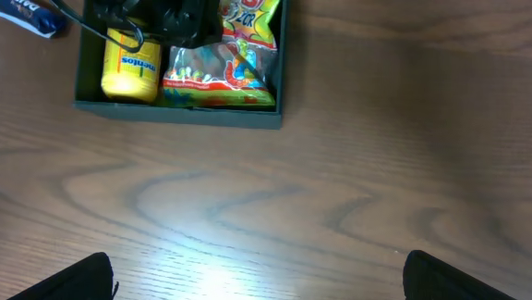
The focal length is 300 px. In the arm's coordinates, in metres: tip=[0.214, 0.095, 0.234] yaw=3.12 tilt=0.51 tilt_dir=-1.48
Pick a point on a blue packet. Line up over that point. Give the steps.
Blue packet: at (35, 18)
Spot straight below the gripper: (268, 214)
Error right in the image ≈ -0.270 m
Error up in the image ≈ 0.224 m
Image right, in the arm's axes = (cos(yaw), sin(yaw)) = (cos(3.12), sin(3.12)) = (-1.000, 0.022)
Image up, in the arm's axes = (-sin(yaw), cos(yaw)) = (-0.022, -1.000)
Move = error right × image right + error up × image up = -0.270 × (-1.000, 0.022) + 0.224 × (-0.022, -1.000) = (0.265, -0.230) m
Target = tip + move = (0.214, 0.095) + (0.265, -0.230) = (0.479, -0.135) m
Length of the move = √(0.265² + (-0.230)²) = 0.351 m
Already lined up (within 0.02 m)? 0.351 ≥ 0.02, so no
